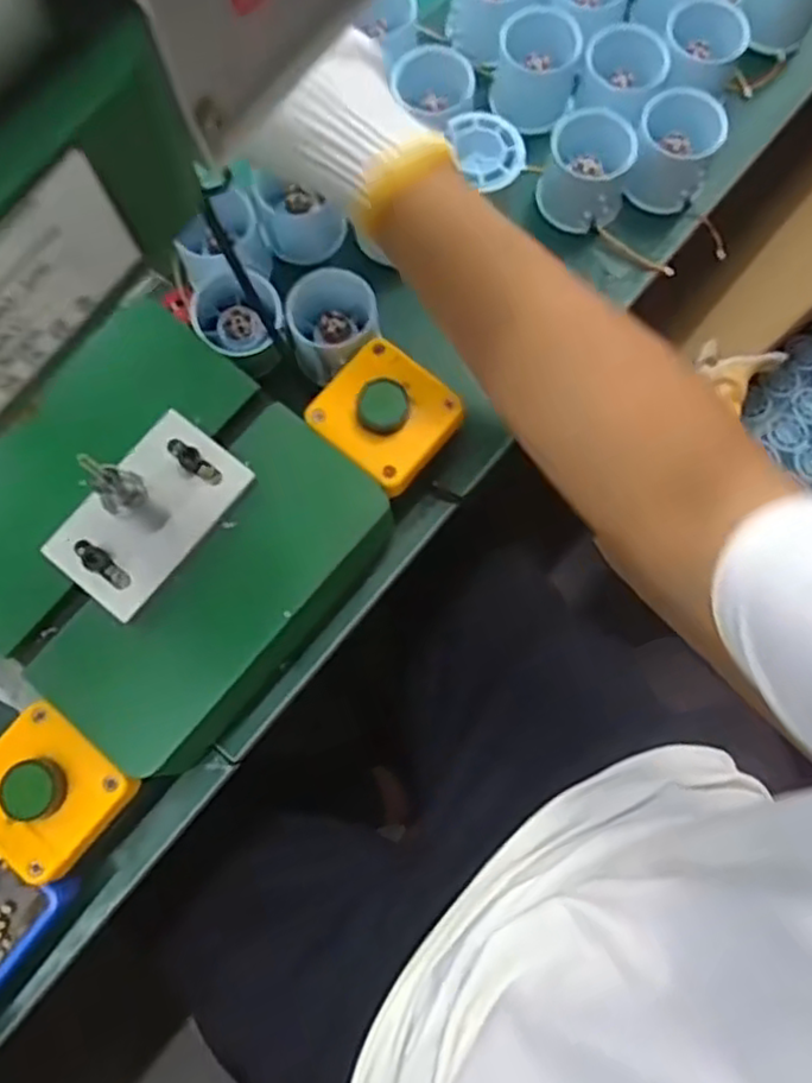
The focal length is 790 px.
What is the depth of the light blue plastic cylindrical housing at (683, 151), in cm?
50.8
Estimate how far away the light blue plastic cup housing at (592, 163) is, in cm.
50.4
